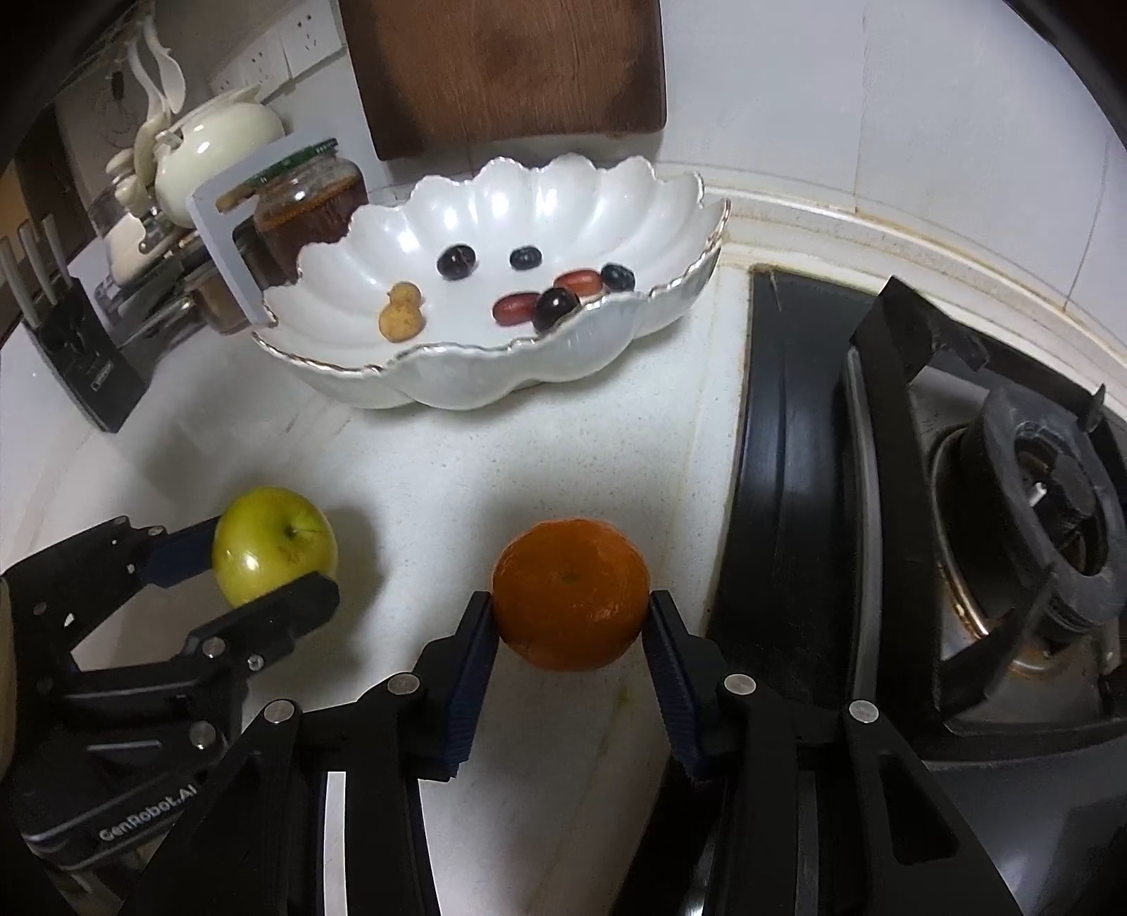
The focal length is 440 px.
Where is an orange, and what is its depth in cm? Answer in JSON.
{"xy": [573, 580], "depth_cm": 10.6}
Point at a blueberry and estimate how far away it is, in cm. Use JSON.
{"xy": [557, 300], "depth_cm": 21.1}
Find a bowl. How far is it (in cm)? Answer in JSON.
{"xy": [584, 214], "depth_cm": 29.2}
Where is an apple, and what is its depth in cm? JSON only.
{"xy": [272, 535], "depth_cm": 11.2}
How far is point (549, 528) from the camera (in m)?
0.119
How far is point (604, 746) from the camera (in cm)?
12.2
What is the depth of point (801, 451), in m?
0.172
